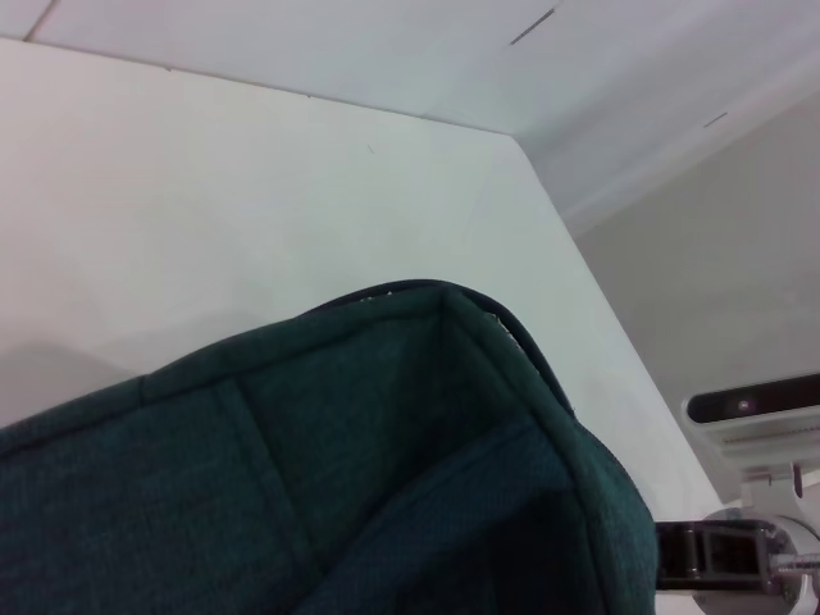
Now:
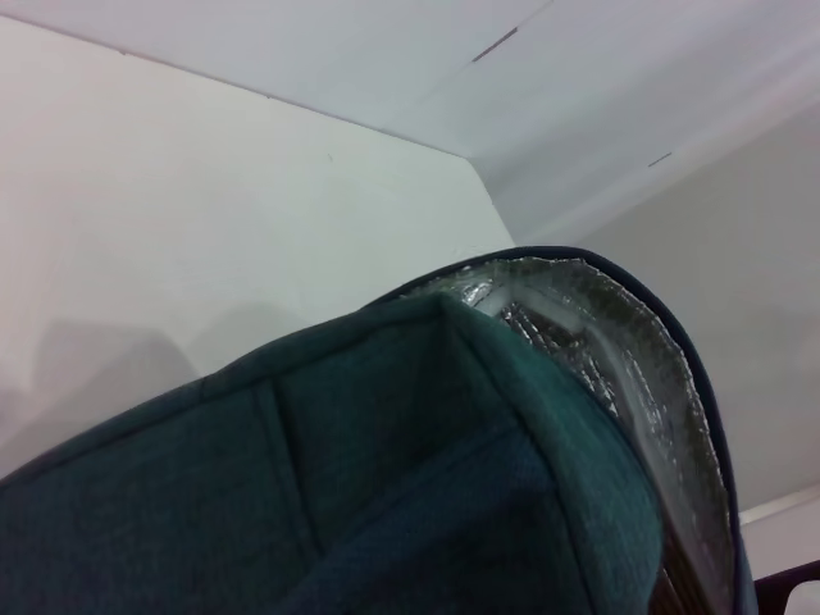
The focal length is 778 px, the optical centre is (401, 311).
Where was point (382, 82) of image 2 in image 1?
[419, 72]
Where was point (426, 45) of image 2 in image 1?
[461, 34]
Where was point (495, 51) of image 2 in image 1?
[532, 33]
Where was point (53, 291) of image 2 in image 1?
[113, 308]
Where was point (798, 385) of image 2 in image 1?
out of view
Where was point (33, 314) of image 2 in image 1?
[96, 331]
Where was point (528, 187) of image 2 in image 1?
[576, 157]
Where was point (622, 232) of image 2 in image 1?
[677, 194]
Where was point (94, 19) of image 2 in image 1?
[138, 42]
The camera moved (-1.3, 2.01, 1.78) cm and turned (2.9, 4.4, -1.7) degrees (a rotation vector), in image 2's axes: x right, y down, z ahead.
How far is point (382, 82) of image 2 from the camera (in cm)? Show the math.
In image 1: (419, 72)
Lens distortion: small
Corrected for the turn = (419, 72) rotated by (-2.9, -4.4, 1.7) degrees = (366, 114)
Parallax in y = 114 - 82 = 32 px
Pixels from centre = 114 - 311 = -197 px
Depth = (focal length * move down - pixels from centre * move ahead) / parallax = (778 * 2.01 - (-197) * 1.78) / 32 = (1563.78 - (-350.66)) / 32 = 1914.44 / 32 = 59.8 cm
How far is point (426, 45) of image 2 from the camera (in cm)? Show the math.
In image 1: (461, 34)
Lens distortion: small
Corrected for the turn = (461, 34) rotated by (-2.9, -4.4, 1.7) degrees = (408, 79)
Parallax in y = 79 - 45 = 34 px
Pixels from centre = 79 - 311 = -232 px
Depth = (focal length * move down - pixels from centre * move ahead) / parallax = (778 * 2.01 - (-232) * 1.78) / 34 = (1563.78 - (-412.96)) / 34 = 1976.74 / 34 = 58.1 cm
